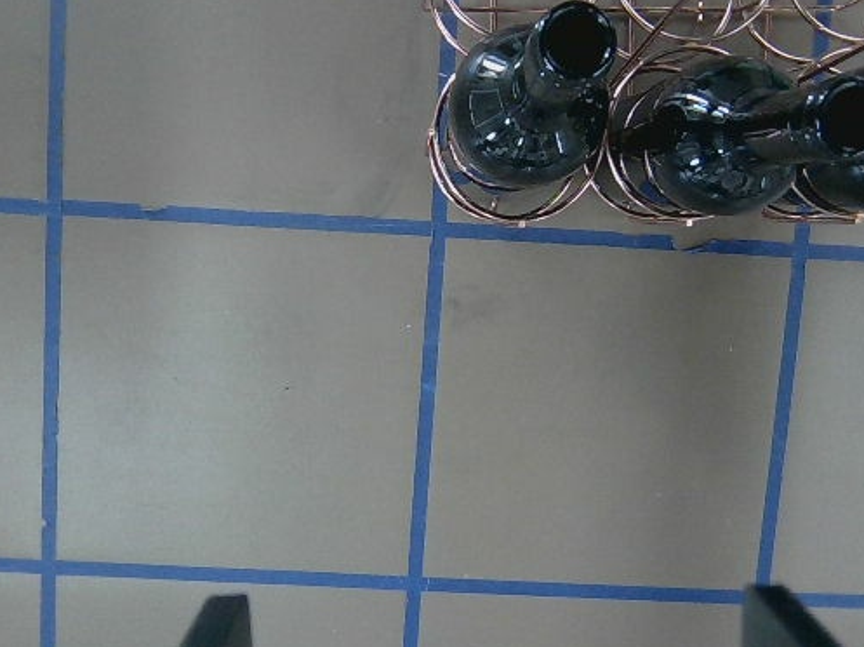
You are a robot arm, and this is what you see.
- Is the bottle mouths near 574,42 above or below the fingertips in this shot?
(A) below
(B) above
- B
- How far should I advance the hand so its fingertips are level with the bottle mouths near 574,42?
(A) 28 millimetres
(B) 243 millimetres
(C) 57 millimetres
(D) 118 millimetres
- D
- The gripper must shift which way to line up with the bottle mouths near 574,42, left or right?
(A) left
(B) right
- B
